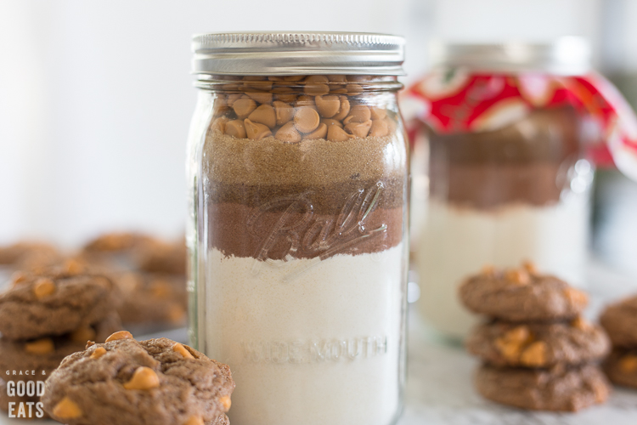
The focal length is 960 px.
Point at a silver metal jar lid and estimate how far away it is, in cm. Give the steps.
Pixel: (297, 53)
Opposite edges: (194, 52), (403, 53)
Apparent size = √((403 - 194)² + (53 - 52)²) = 209 px
Actual size ≈ 8.8 cm
Distance from the camera = focal length · actual size / apparent size = 960 · 8.8 / 209 = 40.4 cm
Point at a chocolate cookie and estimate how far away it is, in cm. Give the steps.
Pixel: (538, 343)
Opposite edges: (466, 343), (609, 343)
Apparent size = 609 - 466 = 143 px
Actual size ≈ 7.2 cm
Distance from the camera = focal length · actual size / apparent size = 960 · 7.2 / 143 = 48.3 cm
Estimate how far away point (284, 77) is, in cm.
40.7
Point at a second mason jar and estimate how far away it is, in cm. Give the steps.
Pixel: (501, 167)
Opposite edges: (463, 336), (527, 45)
Apparent size = √((527 - 463)² + (336 - 45)²) = 298 px
Actual size ≈ 17.2 cm
Distance from the camera = focal length · actual size / apparent size = 960 · 17.2 / 298 = 55.4 cm
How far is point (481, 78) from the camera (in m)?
0.551
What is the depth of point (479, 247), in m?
0.559
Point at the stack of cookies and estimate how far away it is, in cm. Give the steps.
Pixel: (534, 342)
Opposite edges: (480, 274), (587, 405)
Apparent size = √((587 - 480)² + (405 - 274)²) = 169 px
Actual size ≈ 8.5 cm
Distance from the camera = focal length · actual size / apparent size = 960 · 8.5 / 169 = 48.3 cm
